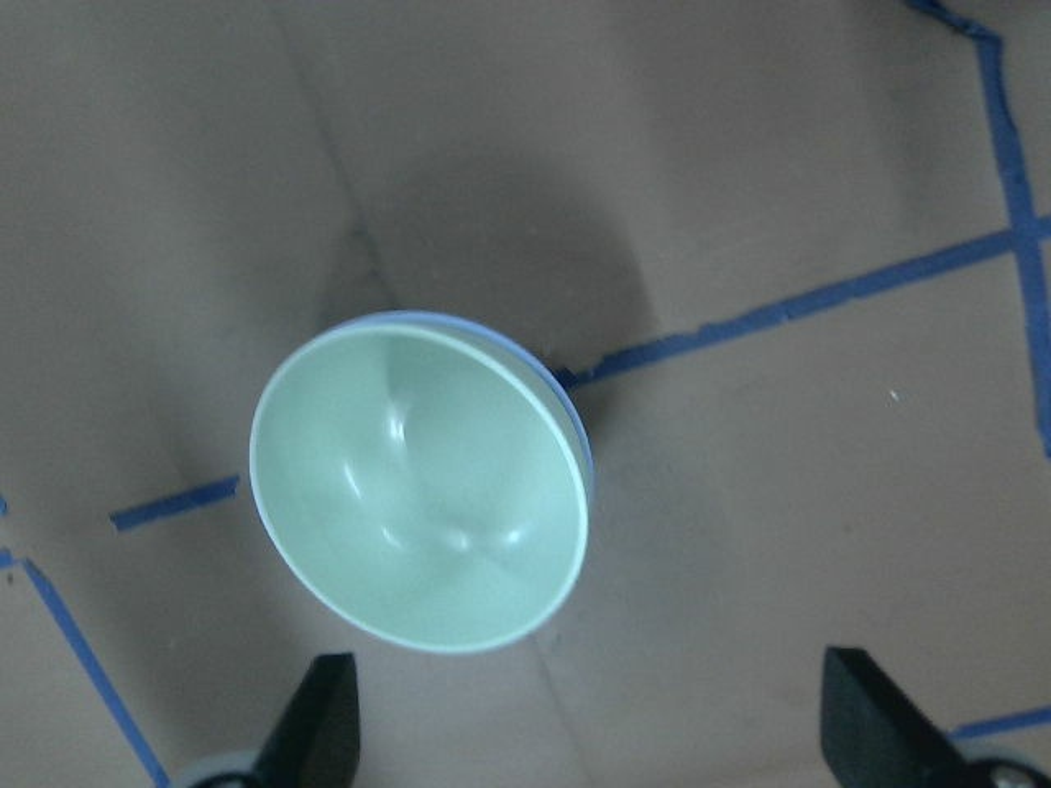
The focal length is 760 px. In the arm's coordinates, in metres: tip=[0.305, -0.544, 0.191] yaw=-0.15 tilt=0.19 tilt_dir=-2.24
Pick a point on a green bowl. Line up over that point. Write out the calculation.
Green bowl: pixel (419, 509)
Spot straight below the gripper: (594, 455)
Offset right in the image ~ -0.079 m
Offset up in the image ~ -0.039 m
Image right, in the arm's axes = (cos(yaw), sin(yaw)) = (cos(-0.15), sin(-0.15)) = (0.989, -0.149)
Image up, in the arm's axes = (-sin(yaw), cos(yaw)) = (0.149, 0.989)
Move = offset right * image right + offset up * image up = -0.079 * (0.989, -0.149) + (-0.039) * (0.149, 0.989) = (-0.084, -0.027) m
Goal = tip + move = (0.305, -0.544) + (-0.084, -0.027) = (0.221, -0.571) m
Length of the move = sqrt((-0.084)**2 + (-0.027)**2) = 0.088 m
Lined up already (within 0.02 m)? 0.088 >= 0.02, so no
